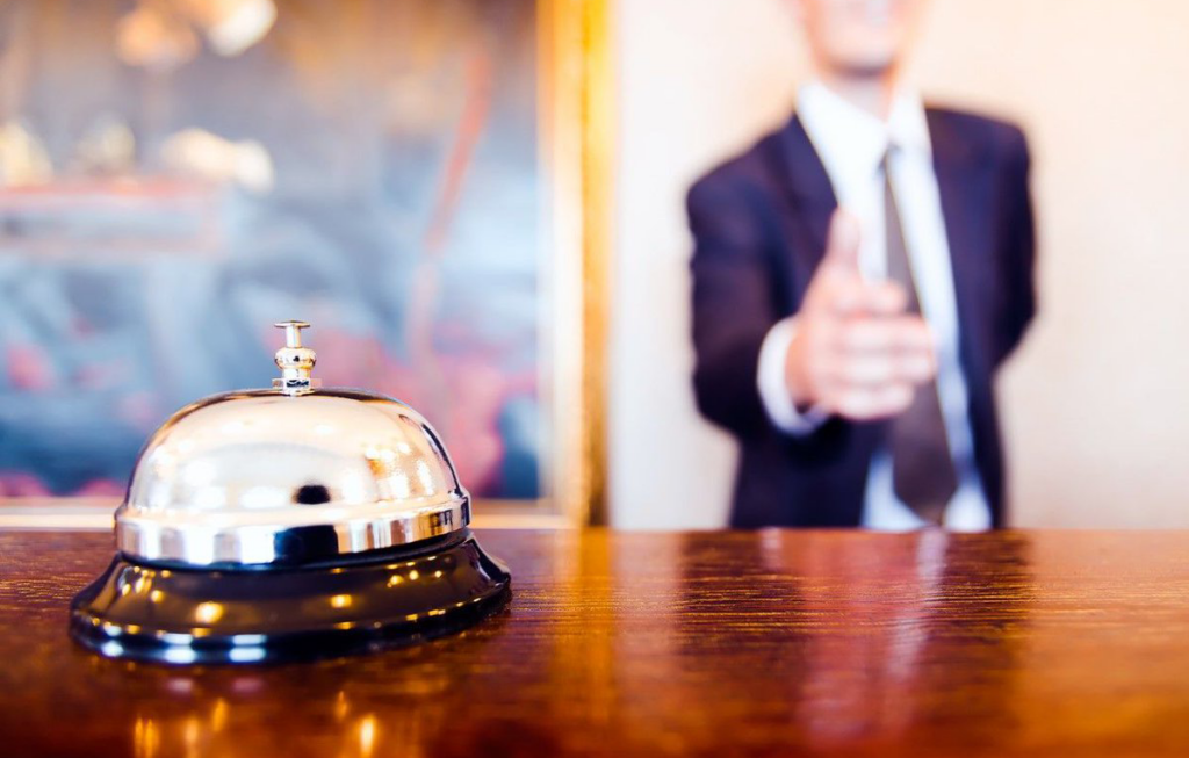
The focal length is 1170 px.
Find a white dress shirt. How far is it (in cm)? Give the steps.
Location: (932, 279)
Edge pixels: (864, 110), (919, 527)
Size in the image = √((919 - 864)² + (527 - 110)²) = 421 px
Physical size ≈ 46.8 cm
Distance = focal length × physical size / size in the image = 1170 × 46.8 / 421 = 130.1 cm
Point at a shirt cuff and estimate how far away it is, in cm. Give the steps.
Location: (780, 388)
Edge pixels: (770, 330), (795, 437)
Size in the image = √((795 - 770)² + (437 - 330)²) = 110 px
Physical size ≈ 12.2 cm
Distance = focal length × physical size / size in the image = 1170 × 12.2 / 110 = 129.8 cm
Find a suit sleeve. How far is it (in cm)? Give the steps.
Location: (729, 303)
Edge pixels: (725, 178), (736, 434)
Size in the image = √((736 - 725)² + (434 - 178)²) = 256 px
Physical size ≈ 28.7 cm
Distance = focal length × physical size / size in the image = 1170 × 28.7 / 256 = 131.2 cm
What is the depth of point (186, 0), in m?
1.30
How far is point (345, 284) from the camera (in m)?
1.29
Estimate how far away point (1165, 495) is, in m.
1.33
